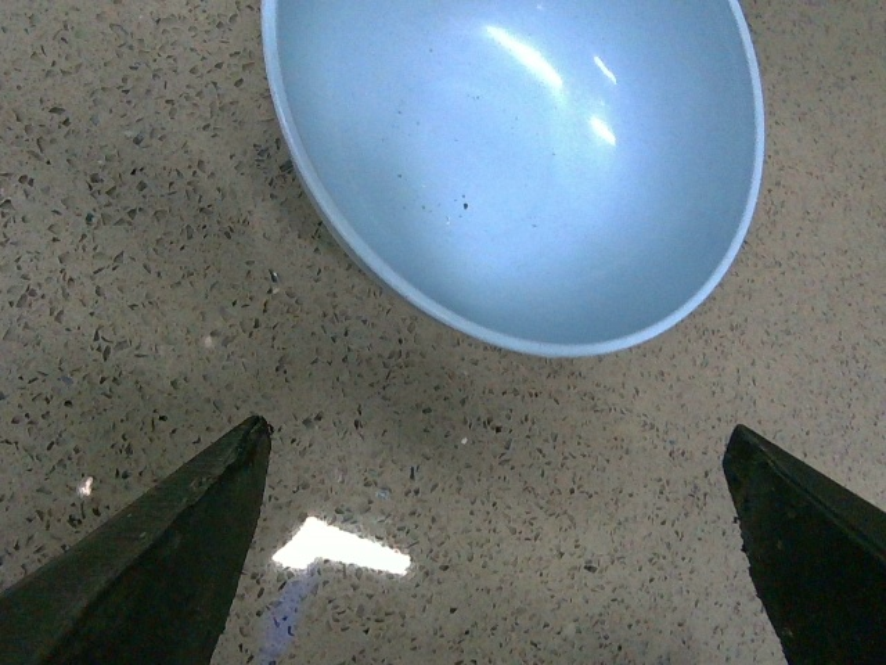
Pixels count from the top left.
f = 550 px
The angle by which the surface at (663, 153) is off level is 65 deg.
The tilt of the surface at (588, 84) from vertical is 36 deg.
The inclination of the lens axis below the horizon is 67 deg.
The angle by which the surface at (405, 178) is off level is 3 deg.
